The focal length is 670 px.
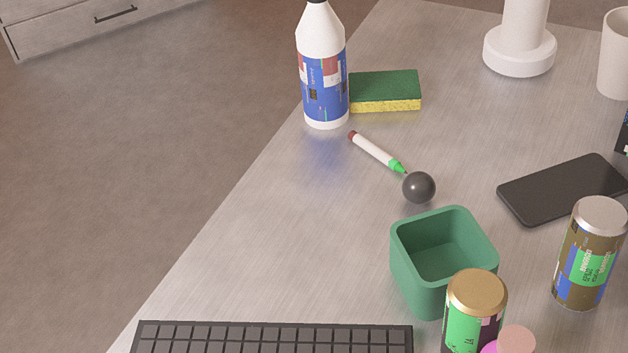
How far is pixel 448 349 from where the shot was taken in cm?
63.6

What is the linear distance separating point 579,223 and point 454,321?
16.0 centimetres

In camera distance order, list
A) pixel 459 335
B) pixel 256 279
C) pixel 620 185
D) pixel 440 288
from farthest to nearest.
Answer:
pixel 620 185 → pixel 256 279 → pixel 440 288 → pixel 459 335

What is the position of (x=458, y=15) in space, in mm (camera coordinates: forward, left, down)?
(1152, -250, -279)

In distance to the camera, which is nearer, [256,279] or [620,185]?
[256,279]

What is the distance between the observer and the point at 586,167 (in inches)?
33.83

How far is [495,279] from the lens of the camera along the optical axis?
596 mm

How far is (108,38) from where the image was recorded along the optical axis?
238.7cm

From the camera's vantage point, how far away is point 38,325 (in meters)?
1.533

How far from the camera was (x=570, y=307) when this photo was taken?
28.10 inches

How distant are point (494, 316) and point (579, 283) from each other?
0.157 m

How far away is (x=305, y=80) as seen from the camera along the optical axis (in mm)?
915

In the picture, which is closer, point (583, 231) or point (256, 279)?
point (583, 231)

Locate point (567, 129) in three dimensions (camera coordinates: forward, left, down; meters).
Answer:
(0.926, -0.352, -0.066)

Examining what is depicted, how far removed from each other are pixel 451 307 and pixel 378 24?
26.50 inches

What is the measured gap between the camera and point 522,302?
0.733m

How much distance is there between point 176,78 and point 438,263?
5.207ft
